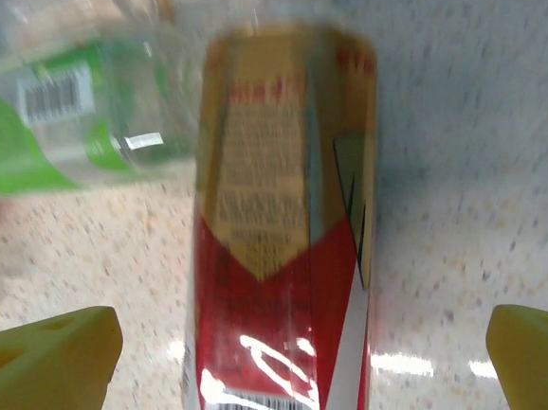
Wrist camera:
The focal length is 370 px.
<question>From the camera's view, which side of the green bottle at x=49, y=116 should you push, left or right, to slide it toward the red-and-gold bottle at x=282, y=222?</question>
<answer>left</answer>
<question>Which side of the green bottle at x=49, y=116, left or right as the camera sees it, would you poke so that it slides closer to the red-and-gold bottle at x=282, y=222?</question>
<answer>left</answer>
